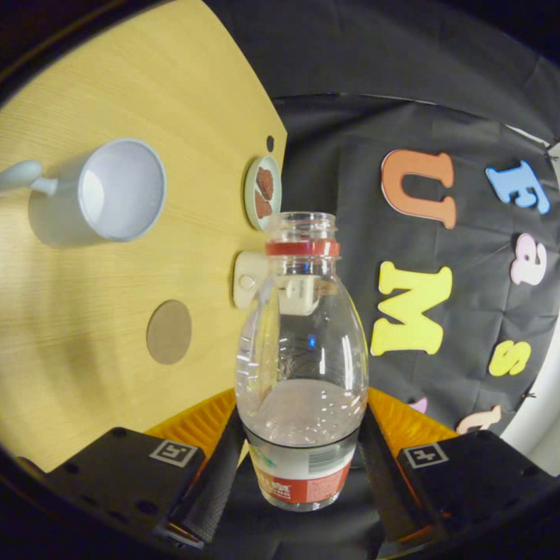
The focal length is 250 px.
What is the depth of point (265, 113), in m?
0.518
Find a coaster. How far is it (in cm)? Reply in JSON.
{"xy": [169, 332], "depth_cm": 33.0}
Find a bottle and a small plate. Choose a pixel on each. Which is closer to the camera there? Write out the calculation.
Bottle: at (302, 365), depth ≈ 9.5 cm
Small plate: at (263, 192), depth ≈ 57.6 cm
Compare the depths: 9.5 < 57.6
Closer to the camera: bottle
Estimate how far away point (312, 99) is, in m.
0.703
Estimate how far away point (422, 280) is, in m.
0.804
